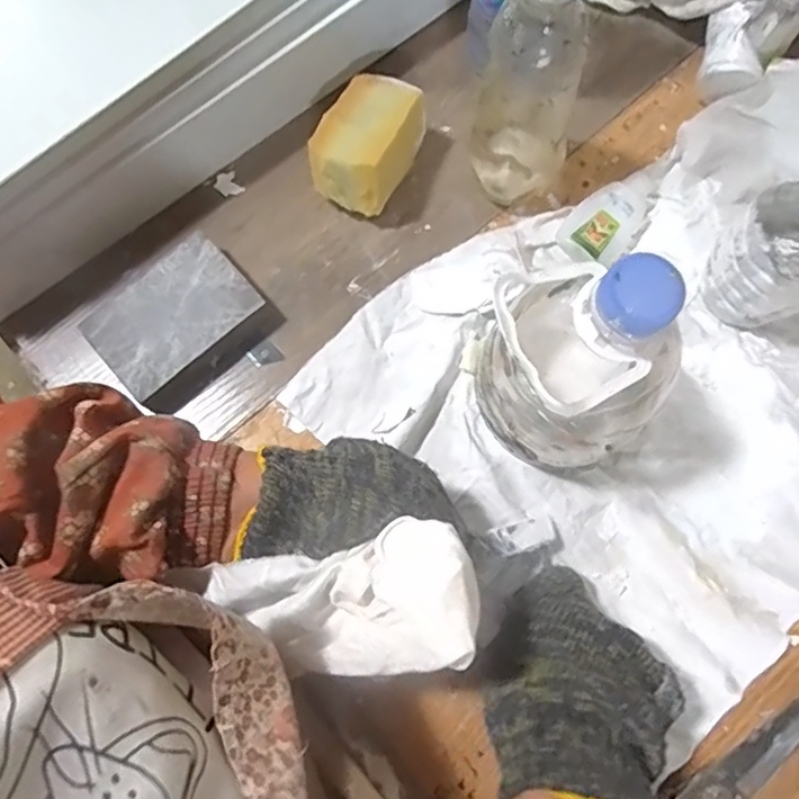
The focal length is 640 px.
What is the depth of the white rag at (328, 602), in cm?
27.8
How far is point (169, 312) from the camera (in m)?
0.395
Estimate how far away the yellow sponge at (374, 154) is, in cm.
42.1
